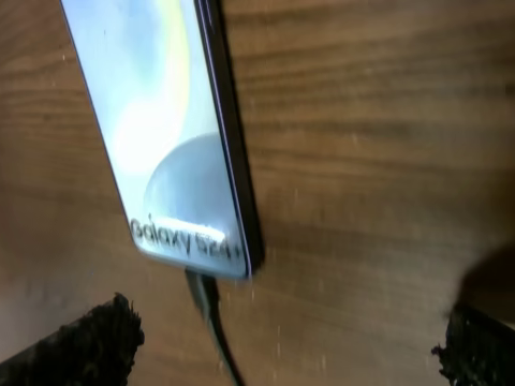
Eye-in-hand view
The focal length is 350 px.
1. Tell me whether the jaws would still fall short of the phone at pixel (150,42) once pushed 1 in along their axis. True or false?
true
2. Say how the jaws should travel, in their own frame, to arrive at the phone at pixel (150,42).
Shift 4.9 cm left, 6.8 cm up and 5.4 cm forward.
